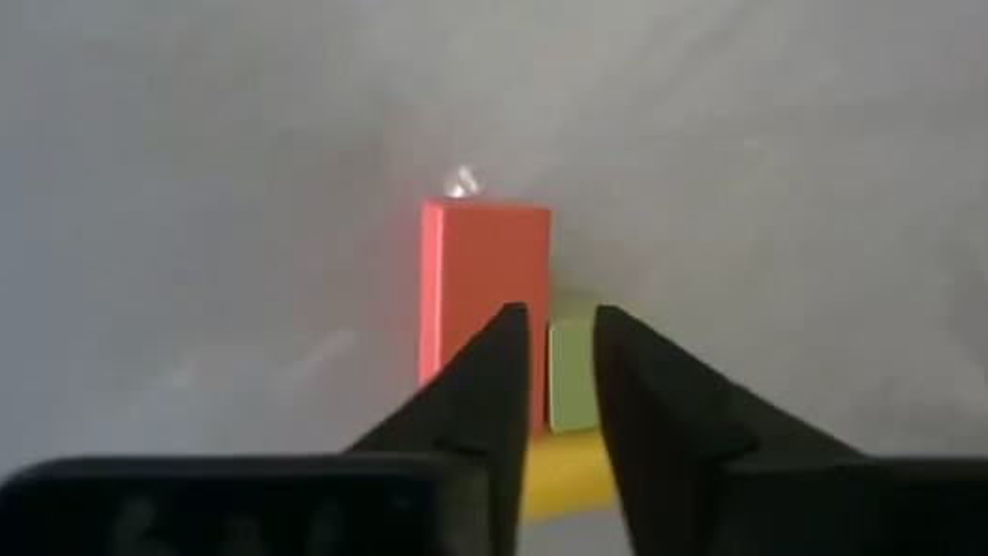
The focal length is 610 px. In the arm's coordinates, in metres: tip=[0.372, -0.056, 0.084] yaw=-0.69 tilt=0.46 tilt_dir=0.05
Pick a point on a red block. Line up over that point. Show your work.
Red block: at (485, 247)
Going straight down, the gripper lands at: (487, 291)
Error right in the picture ≈ 0.000 m
Error up in the picture ≈ 0.011 m
Picture right, in the arm's axes = (cos(yaw), sin(yaw)) = (cos(-0.69), sin(-0.69)) = (0.771, -0.637)
Picture up, in the arm's axes = (-sin(yaw), cos(yaw)) = (0.637, 0.771)
Move = error right × picture right + error up × picture up = 0.000 × (0.771, -0.637) + 0.011 × (0.637, 0.771) = (0.007, 0.008) m
Goal = tip + move = (0.372, -0.056) + (0.007, 0.008) = (0.379, -0.048) m
Length of the move = √(0.007² + 0.008²) = 0.011 m
Already lined up (within 0.02 m)? 0.011 < 0.02, so yes
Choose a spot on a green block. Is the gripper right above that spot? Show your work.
Green block: at (571, 314)
Going straight down, the gripper lands at: (487, 291)
Error right in the picture ≈ 0.026 m
Error up in the picture ≈ -0.007 m
Picture right, in the arm's axes = (cos(yaw), sin(yaw)) = (cos(-0.69), sin(-0.69)) = (0.771, -0.637)
Picture up, in the arm's axes = (-sin(yaw), cos(yaw)) = (0.637, 0.771)
Move = error right × picture right + error up × picture up = 0.026 × (0.771, -0.637) + (-0.007) × (0.637, 0.771) = (0.016, -0.022) m
Goal = tip + move = (0.372, -0.056) + (0.016, -0.022) = (0.388, -0.078) m
Length of the move = √(0.016² + (-0.022)²) = 0.027 m
Lined up (within 0.02 m)? 0.027 ≥ 0.02, so no
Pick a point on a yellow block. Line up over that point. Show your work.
Yellow block: at (568, 468)
Going straight down, the gripper lands at: (487, 291)
Error right in the picture ≈ 0.024 m
Error up in the picture ≈ -0.050 m
Picture right, in the arm's axes = (cos(yaw), sin(yaw)) = (cos(-0.69), sin(-0.69)) = (0.771, -0.637)
Picture up, in the arm's axes = (-sin(yaw), cos(yaw)) = (0.637, 0.771)
Move = error right × picture right + error up × picture up = 0.024 × (0.771, -0.637) + (-0.050) × (0.637, 0.771) = (-0.013, -0.054) m
Goal = tip + move = (0.372, -0.056) + (-0.013, -0.054) = (0.359, -0.110) m
Length of the move = √((-0.013)² + (-0.054)²) = 0.056 m
Already lined up (within 0.02 m)? 0.056 ≥ 0.02, so no
